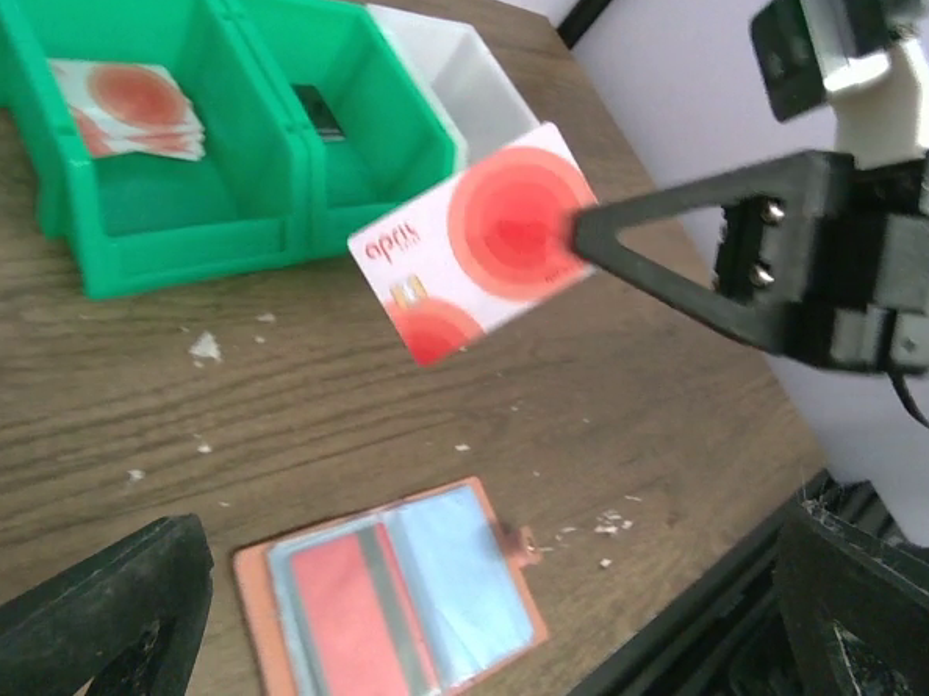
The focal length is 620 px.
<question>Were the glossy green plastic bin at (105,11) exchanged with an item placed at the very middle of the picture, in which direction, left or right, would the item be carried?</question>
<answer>left</answer>
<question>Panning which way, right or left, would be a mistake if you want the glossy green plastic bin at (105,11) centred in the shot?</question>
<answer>right</answer>
